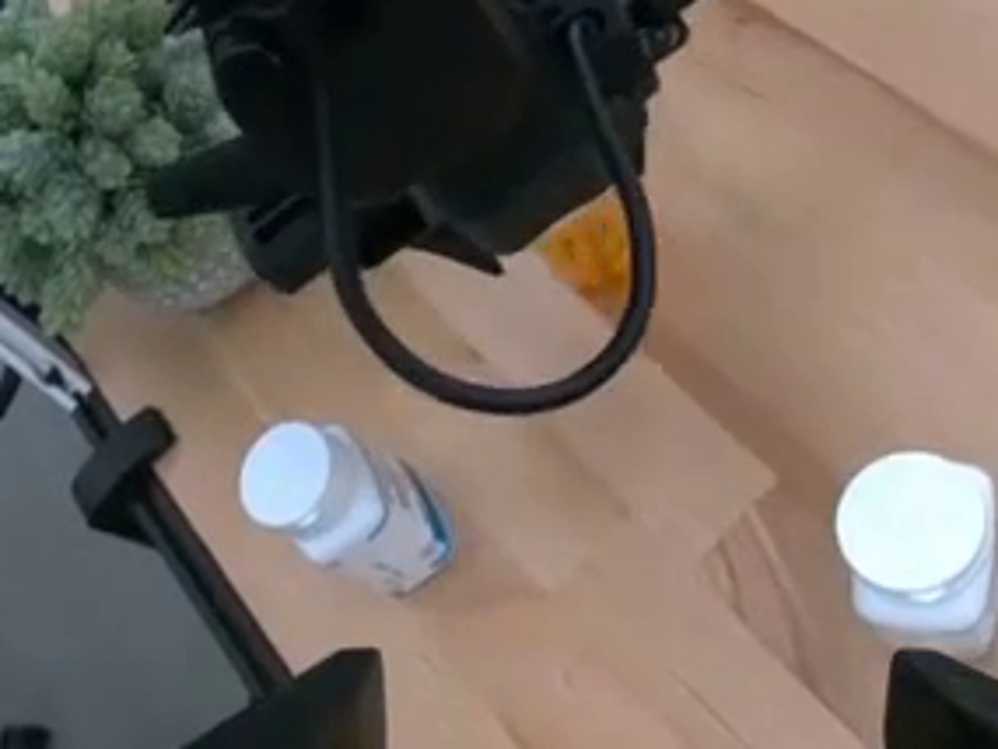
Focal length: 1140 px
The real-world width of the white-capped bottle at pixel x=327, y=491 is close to 45 millimeters.
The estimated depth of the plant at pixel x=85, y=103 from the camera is 459 millimeters.
